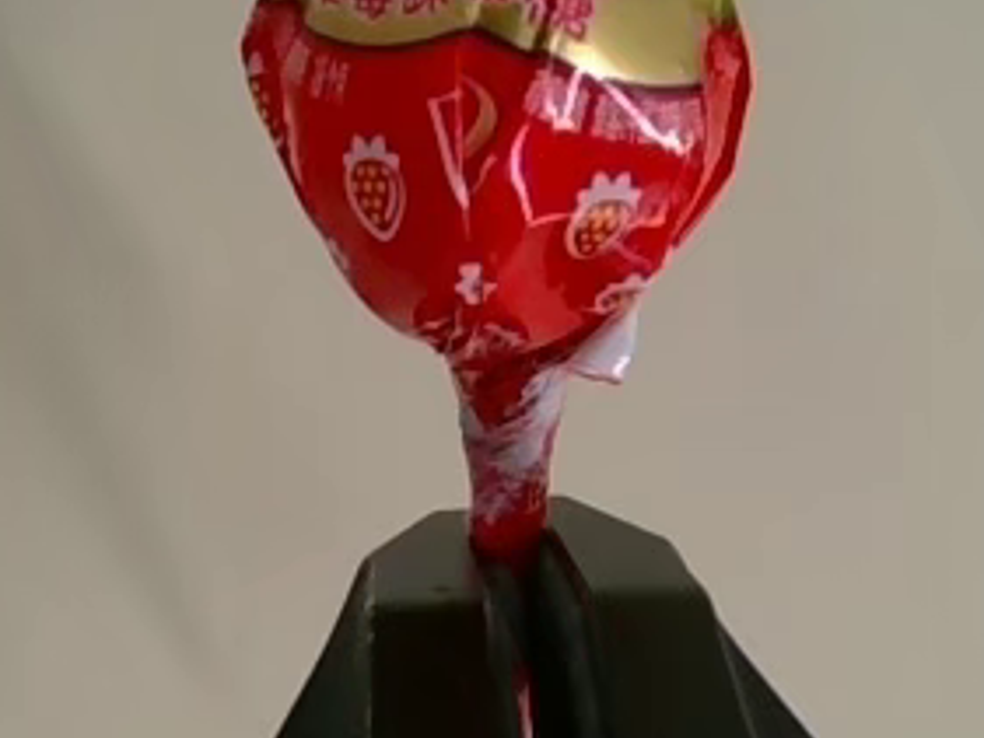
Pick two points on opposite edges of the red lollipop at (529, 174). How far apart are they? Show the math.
Physical size ≈ 2.7 cm
Endpoints: (344, 276), (749, 54)
Size in the image = √((749 - 344)² + (276 - 54)²) = 462 px
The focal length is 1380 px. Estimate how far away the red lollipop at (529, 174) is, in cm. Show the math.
Depth = focal length × physical size / size in the image = 1380 × 2.7 / 462 = 8.1 cm
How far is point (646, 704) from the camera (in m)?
0.07
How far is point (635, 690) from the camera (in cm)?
7.3
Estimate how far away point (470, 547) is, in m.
0.09
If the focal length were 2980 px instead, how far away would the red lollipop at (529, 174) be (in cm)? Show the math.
Depth = focal length × physical size / size in the image = 2980 × 2.7 / 462 = 17.4 cm
